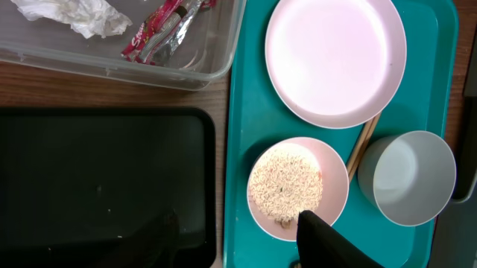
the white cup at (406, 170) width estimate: 118 millimeters
